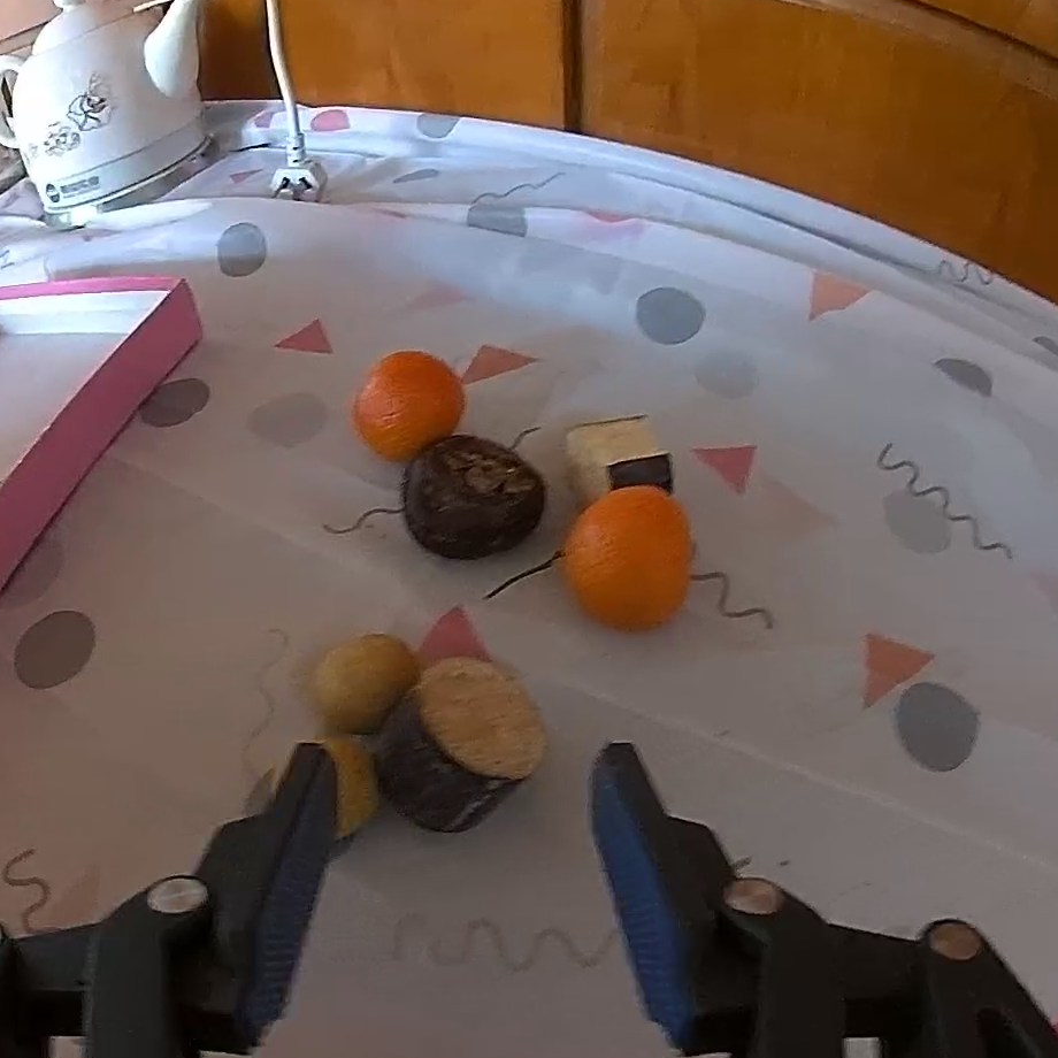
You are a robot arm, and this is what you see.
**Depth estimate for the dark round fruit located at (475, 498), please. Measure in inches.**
8.4

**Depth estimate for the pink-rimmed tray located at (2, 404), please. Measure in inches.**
11.3

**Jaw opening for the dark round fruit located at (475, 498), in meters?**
0.045

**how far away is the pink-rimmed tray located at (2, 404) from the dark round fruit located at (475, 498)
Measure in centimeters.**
24.9

